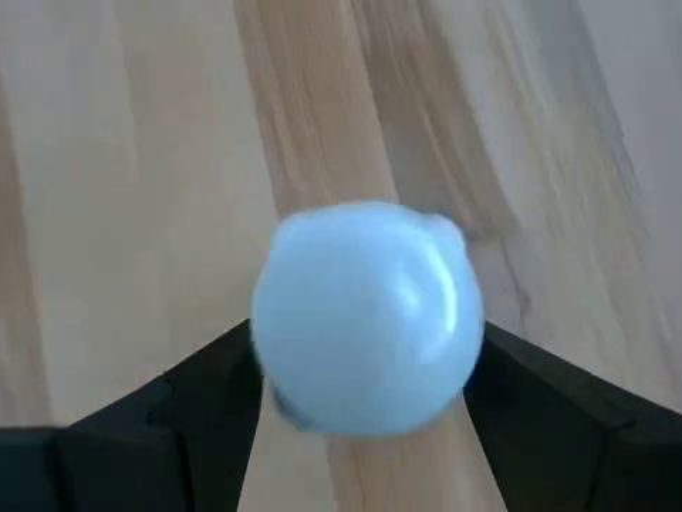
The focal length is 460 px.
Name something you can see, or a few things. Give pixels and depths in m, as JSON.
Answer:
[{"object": "round white-capped medicine bottle", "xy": [367, 316], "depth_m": 0.075}, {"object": "light wooden tabletop", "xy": [600, 128], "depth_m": 0.175}]

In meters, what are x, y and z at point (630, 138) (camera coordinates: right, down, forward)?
(0.107, -0.043, 0.175)

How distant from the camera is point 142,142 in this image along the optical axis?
16.4 cm

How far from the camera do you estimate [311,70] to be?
0.172 metres

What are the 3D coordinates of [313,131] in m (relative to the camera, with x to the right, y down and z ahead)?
(-0.010, -0.045, 0.169)

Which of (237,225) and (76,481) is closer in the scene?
(76,481)

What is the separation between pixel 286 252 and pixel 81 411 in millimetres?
116

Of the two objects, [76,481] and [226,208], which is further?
[226,208]

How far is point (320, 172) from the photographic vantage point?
0.546 feet

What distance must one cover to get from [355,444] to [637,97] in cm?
16.4

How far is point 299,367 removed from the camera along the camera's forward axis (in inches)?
3.04

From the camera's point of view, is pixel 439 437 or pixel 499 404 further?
pixel 439 437

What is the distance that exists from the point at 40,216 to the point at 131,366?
63 mm

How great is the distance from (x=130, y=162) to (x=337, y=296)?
0.122 metres

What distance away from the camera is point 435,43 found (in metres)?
0.177

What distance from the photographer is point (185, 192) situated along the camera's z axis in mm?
162

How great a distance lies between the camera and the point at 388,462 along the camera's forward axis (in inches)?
5.99

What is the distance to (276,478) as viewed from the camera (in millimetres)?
149
